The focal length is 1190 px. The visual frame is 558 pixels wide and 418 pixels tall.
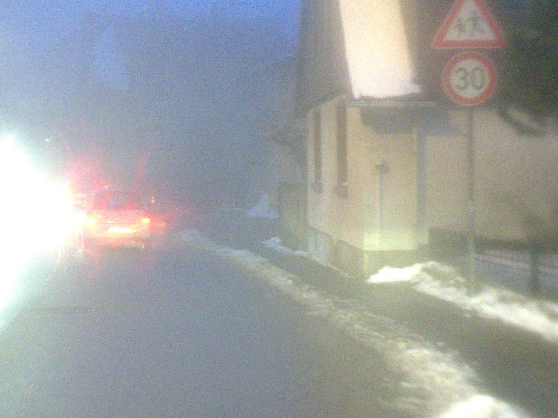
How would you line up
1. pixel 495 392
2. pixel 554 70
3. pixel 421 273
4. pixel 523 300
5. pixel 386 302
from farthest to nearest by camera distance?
pixel 421 273 > pixel 386 302 > pixel 523 300 > pixel 554 70 > pixel 495 392

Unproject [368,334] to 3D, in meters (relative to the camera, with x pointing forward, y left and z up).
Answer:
(11.72, -0.88, -1.22)

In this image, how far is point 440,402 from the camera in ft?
27.2

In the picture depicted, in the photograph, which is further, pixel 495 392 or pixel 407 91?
pixel 407 91

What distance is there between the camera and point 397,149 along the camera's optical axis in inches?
647

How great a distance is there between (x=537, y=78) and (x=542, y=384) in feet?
12.4

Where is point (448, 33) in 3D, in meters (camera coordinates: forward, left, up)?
(13.11, -1.86, 1.91)

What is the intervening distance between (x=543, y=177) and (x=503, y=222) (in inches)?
33.0

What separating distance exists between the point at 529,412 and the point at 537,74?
6.45 meters

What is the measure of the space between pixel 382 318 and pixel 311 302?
244 centimetres

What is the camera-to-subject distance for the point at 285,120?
25.7m

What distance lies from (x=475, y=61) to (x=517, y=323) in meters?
3.00

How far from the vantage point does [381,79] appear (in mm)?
16333

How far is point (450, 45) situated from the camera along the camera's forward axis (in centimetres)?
1313

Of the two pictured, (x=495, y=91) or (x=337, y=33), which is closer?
(x=495, y=91)

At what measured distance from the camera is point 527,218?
16595mm

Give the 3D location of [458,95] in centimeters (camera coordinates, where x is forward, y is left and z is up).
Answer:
(1314, -197, 124)

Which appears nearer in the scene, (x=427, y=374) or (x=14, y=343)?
(x=427, y=374)

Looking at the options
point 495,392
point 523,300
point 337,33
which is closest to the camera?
point 495,392

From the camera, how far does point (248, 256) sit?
2453 centimetres

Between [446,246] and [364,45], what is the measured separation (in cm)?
303

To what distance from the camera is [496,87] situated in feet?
42.8

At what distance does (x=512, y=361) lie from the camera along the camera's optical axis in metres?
9.53
